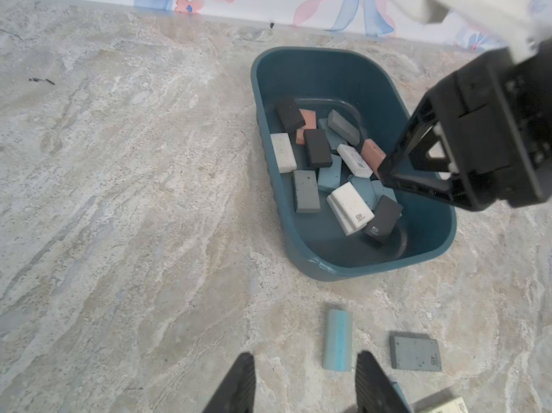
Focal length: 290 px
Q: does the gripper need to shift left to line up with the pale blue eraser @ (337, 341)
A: No.
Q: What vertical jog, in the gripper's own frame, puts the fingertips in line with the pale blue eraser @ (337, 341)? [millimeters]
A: Down: 118 mm.
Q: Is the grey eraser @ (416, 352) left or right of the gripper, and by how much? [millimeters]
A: Right: 97 mm.
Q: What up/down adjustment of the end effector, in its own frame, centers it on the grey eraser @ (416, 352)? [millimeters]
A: Down: 140 mm.
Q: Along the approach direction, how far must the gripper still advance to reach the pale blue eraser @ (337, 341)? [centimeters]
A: 10.1 cm.
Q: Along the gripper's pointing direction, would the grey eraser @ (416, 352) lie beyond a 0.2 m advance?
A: No.
